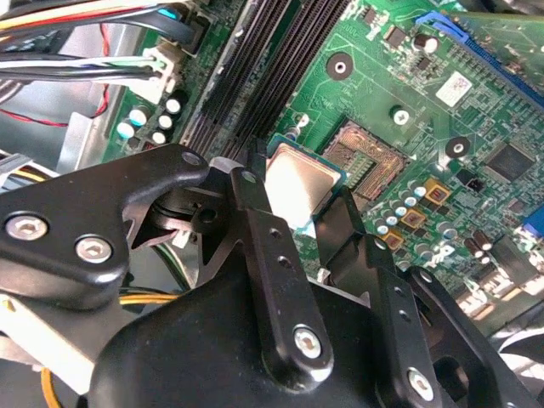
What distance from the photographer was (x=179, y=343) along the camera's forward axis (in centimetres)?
5.9

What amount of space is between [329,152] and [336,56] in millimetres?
45

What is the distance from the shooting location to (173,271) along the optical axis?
0.206m

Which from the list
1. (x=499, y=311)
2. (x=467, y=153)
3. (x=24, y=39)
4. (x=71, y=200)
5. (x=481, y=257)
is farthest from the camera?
(x=499, y=311)

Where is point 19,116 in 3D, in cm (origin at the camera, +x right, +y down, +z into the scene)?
(-13.3, -4.5, 17.7)

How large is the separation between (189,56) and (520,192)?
0.617 feet

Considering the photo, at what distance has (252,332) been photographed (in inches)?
2.68

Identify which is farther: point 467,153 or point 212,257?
point 467,153

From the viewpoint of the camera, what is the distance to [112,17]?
0.101m

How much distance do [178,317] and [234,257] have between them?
0.030m

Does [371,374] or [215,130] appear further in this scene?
[215,130]

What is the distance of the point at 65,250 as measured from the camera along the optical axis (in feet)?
0.203

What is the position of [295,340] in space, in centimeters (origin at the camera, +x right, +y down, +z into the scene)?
(0.5, 2.6, 6.3)

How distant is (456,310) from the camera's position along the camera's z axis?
0.113 m

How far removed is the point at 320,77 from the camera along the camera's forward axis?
0.507ft

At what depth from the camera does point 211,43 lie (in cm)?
14.6

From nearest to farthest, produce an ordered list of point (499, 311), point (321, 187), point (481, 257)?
point (321, 187) < point (481, 257) < point (499, 311)

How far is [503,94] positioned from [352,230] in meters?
0.103

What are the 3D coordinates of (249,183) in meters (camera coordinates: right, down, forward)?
(-0.007, -0.006, 0.112)

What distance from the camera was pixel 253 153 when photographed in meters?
0.137

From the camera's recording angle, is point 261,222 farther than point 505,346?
No

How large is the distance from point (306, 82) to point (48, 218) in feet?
0.404

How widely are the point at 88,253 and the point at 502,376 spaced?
11.0 centimetres
